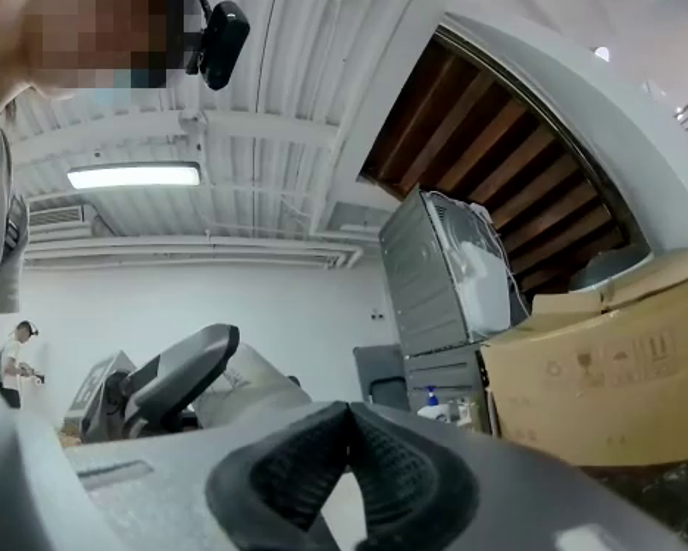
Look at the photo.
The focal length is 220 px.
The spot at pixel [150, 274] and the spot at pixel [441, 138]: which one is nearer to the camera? the spot at pixel [441, 138]
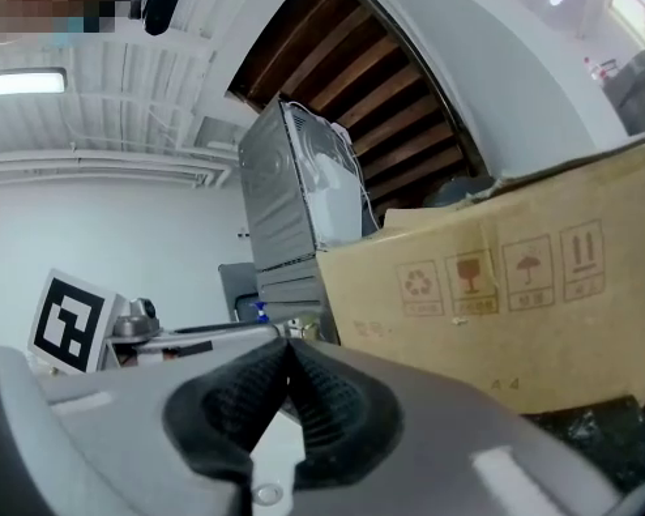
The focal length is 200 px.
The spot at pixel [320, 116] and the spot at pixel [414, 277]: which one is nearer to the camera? the spot at pixel [414, 277]
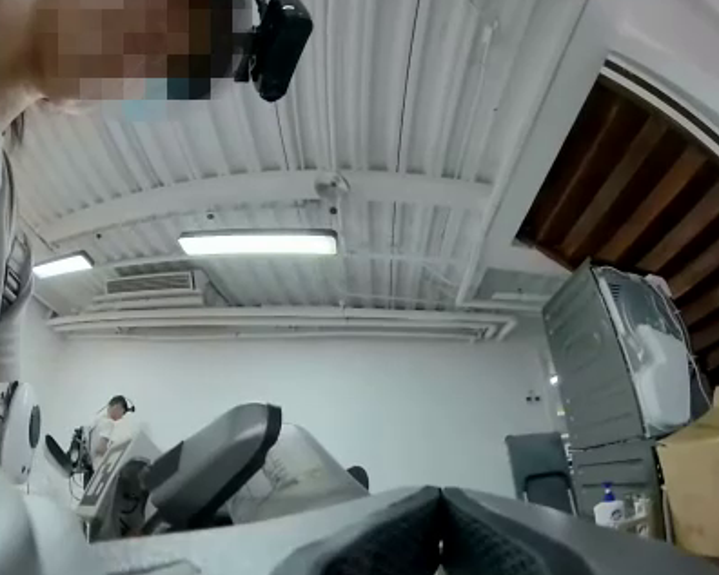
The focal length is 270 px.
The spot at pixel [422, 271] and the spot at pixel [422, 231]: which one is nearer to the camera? the spot at pixel [422, 231]
